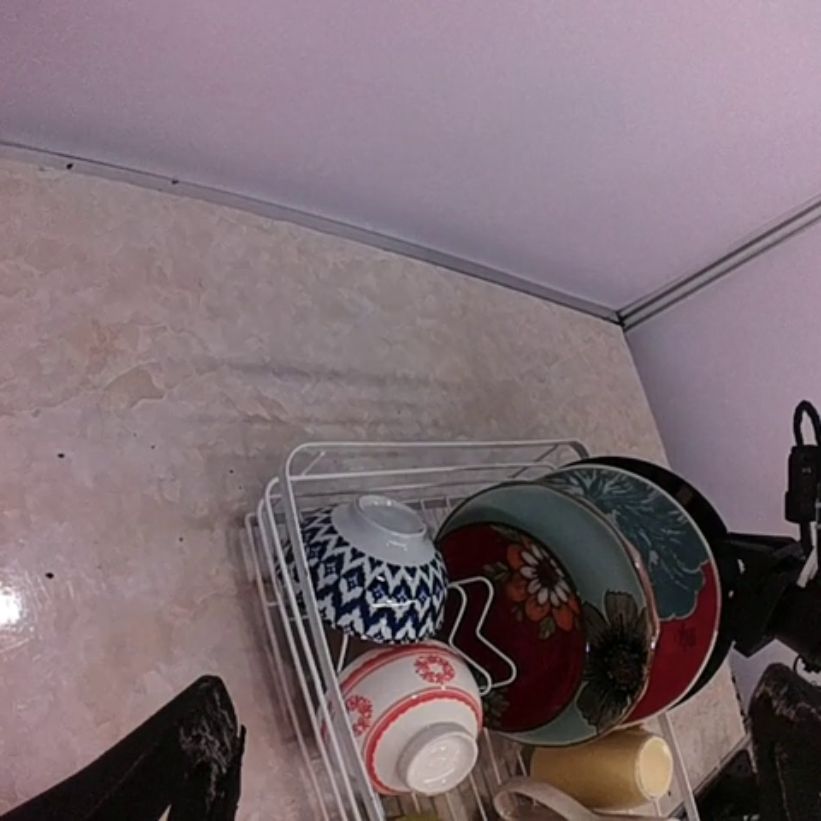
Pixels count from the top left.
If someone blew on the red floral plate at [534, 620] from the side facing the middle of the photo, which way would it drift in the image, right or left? Right
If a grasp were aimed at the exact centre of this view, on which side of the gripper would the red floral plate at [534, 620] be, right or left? Right
